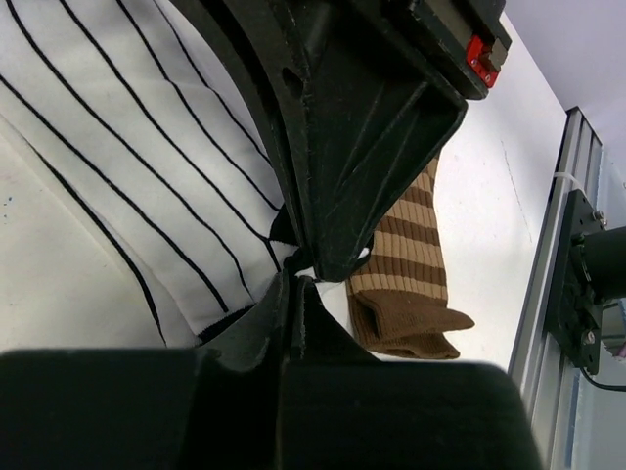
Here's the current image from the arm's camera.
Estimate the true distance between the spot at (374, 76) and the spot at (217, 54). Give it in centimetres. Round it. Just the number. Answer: 5
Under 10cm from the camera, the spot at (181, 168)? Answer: No.
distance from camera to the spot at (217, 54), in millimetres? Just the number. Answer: 118
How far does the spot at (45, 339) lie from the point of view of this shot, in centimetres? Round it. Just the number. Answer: 12
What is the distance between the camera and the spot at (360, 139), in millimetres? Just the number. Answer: 118
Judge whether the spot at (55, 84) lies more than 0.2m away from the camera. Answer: No.
